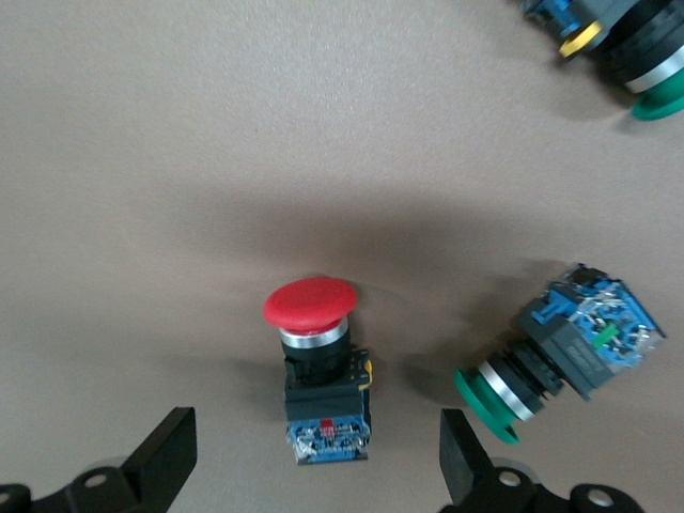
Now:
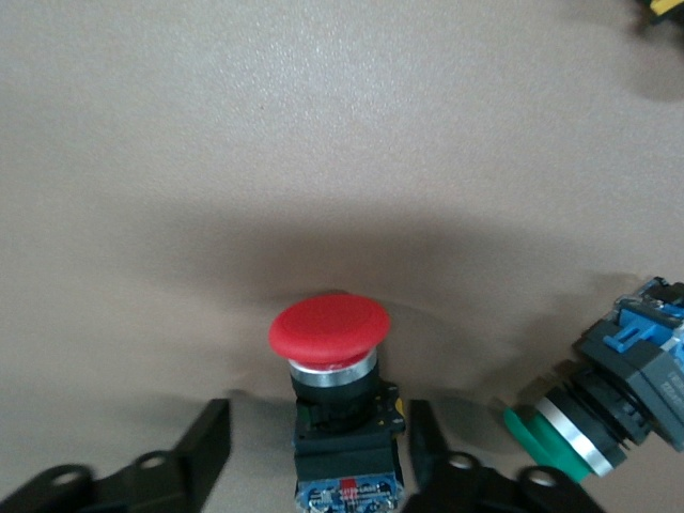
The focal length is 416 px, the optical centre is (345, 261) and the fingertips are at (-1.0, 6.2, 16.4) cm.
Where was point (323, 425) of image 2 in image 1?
[305, 378]
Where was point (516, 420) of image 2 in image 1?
[461, 378]
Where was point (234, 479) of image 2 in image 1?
[241, 425]
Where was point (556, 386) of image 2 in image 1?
[495, 351]
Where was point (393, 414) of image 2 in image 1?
[361, 371]
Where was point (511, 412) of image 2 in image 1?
[458, 372]
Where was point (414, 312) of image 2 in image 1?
[381, 291]
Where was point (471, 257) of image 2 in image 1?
[428, 246]
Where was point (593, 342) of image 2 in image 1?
[525, 316]
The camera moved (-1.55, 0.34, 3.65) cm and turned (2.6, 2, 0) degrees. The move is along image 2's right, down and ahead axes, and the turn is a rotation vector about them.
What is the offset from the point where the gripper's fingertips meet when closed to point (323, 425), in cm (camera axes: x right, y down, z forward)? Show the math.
Same point in image 1: (305, 378)
Lens distortion: small
Without the rotation = (305, 378) rotated by (-2.6, -2, 0) degrees = (290, 399)
Parallax in x = 290 - 323 = -33 px
Pixels from centre = 290 - 345 = -55 px
Depth = (focal length * move right - pixels from centre * move ahead) / parallax = (416 * (-1.55) - (-55) * 3.65) / (-33) = (-644.8 - (-200.75)) / (-33) = -444.05 / (-33) = 13.5 cm
Right of the camera = (x - centre x) * depth / focal length = (323 - 345) * 13.5 / 416 = -0.7 cm
Down from the camera = (y - centre y) * depth / focal length = (425 - 261) * 13.5 / 416 = 5.3 cm
Offset = (right, down, depth) - fingertips = (-0.7, 5.3, 13.5) - (-1.0, 6.2, 16.4) = (0.3, -0.9, -2.9) cm
Between the fingers? maybe
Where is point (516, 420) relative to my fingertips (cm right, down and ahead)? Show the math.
Same point in image 1: (461, 378)
Lens distortion: small
Without the rotation = (461, 378) rotated by (-2.6, -2, 0) degrees = (447, 397)
Parallax in x = 447 - 516 = -69 px
Pixels from centre = 447 - 345 = 102 px
Depth = (focal length * move right - pixels from centre * move ahead) / parallax = (416 * (-1.55) - 102 * 3.65) / (-69) = (-644.8 - 372.3) / (-69) = -1017.1 / (-69) = 14.7 cm
Right of the camera = (x - centre x) * depth / focal length = (516 - 345) * 14.7 / 416 = 6.0 cm
Down from the camera = (y - centre y) * depth / focal length = (420 - 261) * 14.7 / 416 = 5.6 cm
Offset = (right, down, depth) - fingertips = (6.0, 5.6, 14.7) - (-1.0, 6.2, 16.4) = (7.0, -0.6, -1.7) cm
Between the fingers? no
